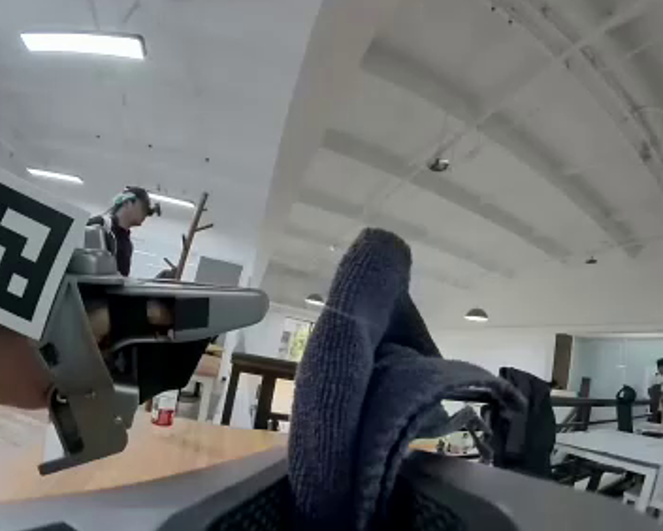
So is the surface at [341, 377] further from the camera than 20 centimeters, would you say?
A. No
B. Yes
A.
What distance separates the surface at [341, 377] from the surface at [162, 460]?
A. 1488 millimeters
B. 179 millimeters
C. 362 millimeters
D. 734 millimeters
D.
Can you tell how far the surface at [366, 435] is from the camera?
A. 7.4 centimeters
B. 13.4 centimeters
A.
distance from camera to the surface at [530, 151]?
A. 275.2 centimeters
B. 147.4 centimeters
A.
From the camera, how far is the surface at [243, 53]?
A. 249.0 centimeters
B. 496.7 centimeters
A.
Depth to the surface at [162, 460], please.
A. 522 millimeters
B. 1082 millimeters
A.
